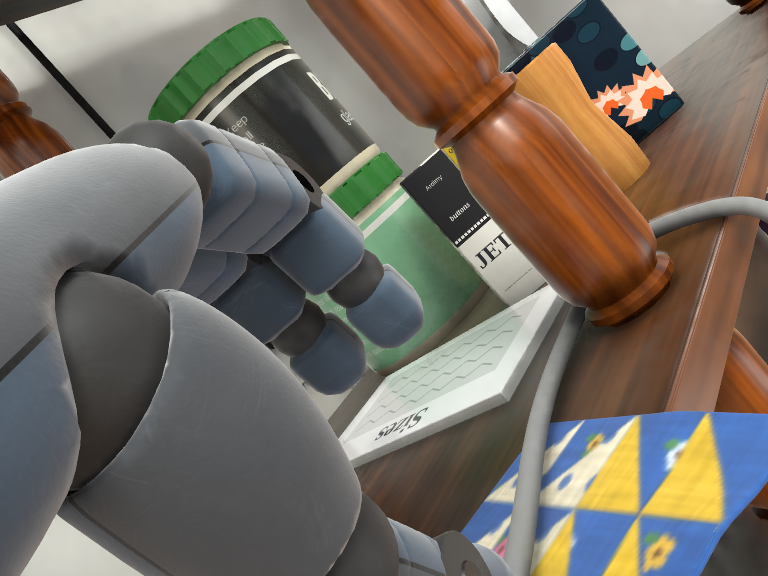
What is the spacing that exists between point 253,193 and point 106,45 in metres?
0.62

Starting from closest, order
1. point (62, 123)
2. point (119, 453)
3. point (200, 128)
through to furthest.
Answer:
point (119, 453), point (200, 128), point (62, 123)

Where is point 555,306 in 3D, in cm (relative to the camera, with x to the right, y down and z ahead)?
(8.6, 0.9, 35.1)

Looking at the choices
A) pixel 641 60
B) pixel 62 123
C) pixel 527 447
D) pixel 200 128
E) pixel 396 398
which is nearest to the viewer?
pixel 200 128

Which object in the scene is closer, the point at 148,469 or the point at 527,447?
the point at 148,469

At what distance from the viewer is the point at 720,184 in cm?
33.0

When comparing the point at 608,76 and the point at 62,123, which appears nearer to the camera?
the point at 608,76

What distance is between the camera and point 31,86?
59.2 centimetres

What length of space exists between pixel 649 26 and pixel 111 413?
996mm

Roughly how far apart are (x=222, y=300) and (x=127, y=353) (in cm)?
9.0

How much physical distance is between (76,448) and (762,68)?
0.49 meters

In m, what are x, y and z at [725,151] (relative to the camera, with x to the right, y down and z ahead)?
(0.178, -0.071, 0.366)

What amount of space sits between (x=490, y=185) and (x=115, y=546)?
218 millimetres

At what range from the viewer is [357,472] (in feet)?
1.25

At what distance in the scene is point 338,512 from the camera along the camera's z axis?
82 mm

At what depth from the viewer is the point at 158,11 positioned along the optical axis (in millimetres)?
712

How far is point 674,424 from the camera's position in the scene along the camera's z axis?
19.4 centimetres

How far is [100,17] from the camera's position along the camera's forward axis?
0.67m

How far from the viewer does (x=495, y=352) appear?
35.2 centimetres

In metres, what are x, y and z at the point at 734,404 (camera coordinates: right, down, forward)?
(0.136, 0.045, 0.274)

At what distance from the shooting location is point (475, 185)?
0.28 metres

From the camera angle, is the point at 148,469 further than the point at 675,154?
No

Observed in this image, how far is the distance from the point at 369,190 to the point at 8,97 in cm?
23.5
